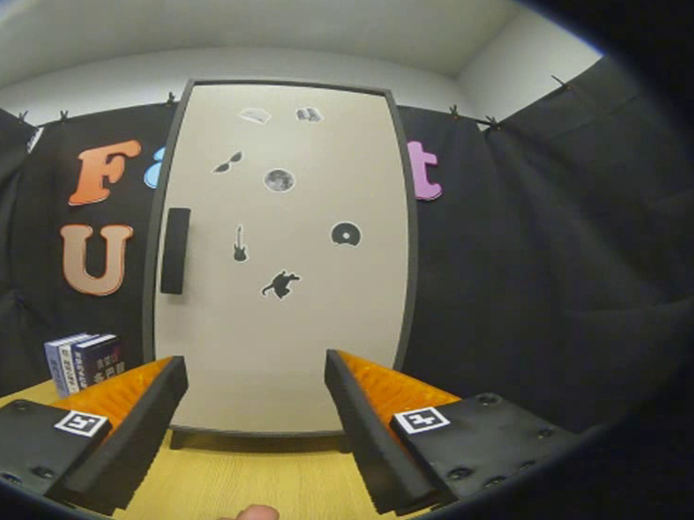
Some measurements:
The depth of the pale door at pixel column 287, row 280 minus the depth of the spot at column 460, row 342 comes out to -26.8 inches.
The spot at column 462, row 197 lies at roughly 46.8 inches from the camera.
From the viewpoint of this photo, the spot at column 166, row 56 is 56.6 inches away.
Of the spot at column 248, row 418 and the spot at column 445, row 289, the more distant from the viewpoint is the spot at column 445, row 289.
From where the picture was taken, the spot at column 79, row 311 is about 31.3 inches away.
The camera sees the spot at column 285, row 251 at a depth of 17.8 inches.
